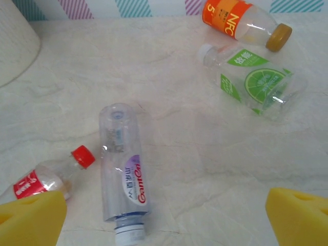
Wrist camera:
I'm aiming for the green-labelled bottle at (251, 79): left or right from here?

right

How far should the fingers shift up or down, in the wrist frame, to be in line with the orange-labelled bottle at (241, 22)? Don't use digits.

eight centimetres up

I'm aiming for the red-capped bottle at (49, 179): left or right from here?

left

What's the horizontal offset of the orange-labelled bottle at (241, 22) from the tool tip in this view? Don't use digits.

thirteen centimetres right

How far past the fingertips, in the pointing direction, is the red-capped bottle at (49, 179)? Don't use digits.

thirteen centimetres

